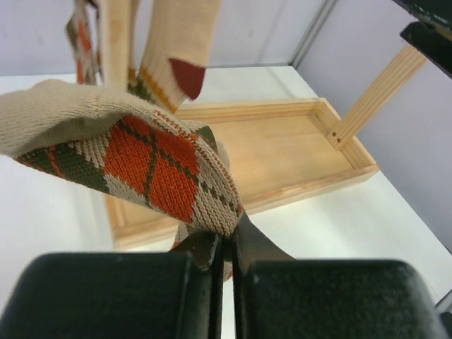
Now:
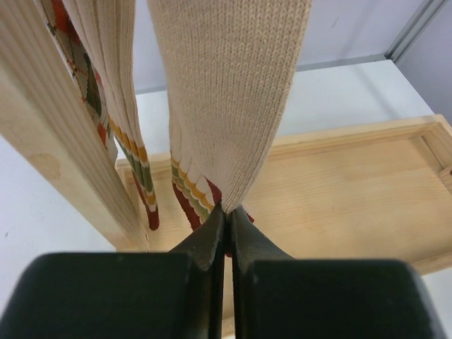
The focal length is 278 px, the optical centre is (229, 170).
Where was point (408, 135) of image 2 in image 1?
[305, 112]
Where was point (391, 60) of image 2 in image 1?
[292, 66]
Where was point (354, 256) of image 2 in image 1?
[274, 184]
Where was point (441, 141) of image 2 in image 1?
[326, 115]
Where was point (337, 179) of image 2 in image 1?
[259, 137]
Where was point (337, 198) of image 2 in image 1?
[259, 149]
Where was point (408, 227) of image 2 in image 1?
[308, 167]
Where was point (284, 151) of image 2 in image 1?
[220, 114]
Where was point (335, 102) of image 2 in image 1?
[254, 90]
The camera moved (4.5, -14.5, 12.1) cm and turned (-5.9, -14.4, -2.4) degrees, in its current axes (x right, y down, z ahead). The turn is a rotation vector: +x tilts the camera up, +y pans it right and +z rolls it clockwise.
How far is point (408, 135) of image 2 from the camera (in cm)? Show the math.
In image 1: (305, 112)
Lens distortion: small
With the camera's turn undone = (305, 112) rotated by (5.9, 14.4, 2.4) degrees = (395, 78)
Parallax in y = 78 - 135 = -57 px
Pixels from centre = 78 - 170 = -92 px
Depth = (focal length * move down - pixels from centre * move ahead) / parallax = (278 * (-14.5) - (-92) * 12.1) / (-57) = (-4031 - (-1113.2)) / (-57) = -2917.8 / (-57) = 51.2 cm
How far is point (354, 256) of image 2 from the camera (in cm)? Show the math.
In image 1: (274, 184)
Lens distortion: small
With the camera's turn undone = (274, 184) rotated by (5.9, 14.4, 2.4) degrees = (350, 159)
Parallax in y = 159 - 256 = -97 px
Pixels from centre = 159 - 170 = -11 px
Depth = (focal length * move down - pixels from centre * move ahead) / parallax = (278 * (-14.5) - (-11) * 12.1) / (-97) = (-4031 - (-133.1)) / (-97) = -3897.9 / (-97) = 40.2 cm
